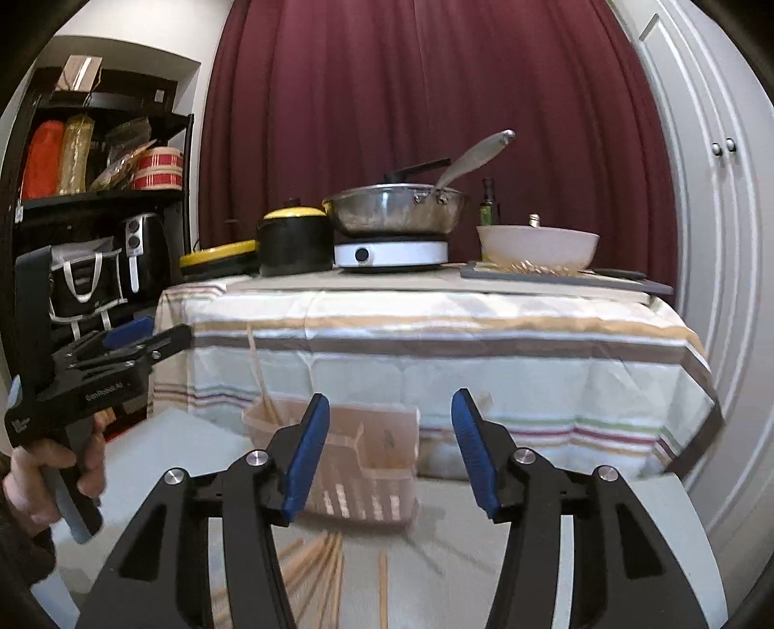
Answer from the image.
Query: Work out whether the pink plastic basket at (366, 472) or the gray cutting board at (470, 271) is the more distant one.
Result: The gray cutting board
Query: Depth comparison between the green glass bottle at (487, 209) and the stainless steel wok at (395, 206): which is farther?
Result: The green glass bottle
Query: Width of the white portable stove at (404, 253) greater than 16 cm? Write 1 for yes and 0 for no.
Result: 0
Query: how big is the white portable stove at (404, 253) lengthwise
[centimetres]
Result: 23.7 cm
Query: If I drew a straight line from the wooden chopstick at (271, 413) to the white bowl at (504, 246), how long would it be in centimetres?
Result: 42.7 cm
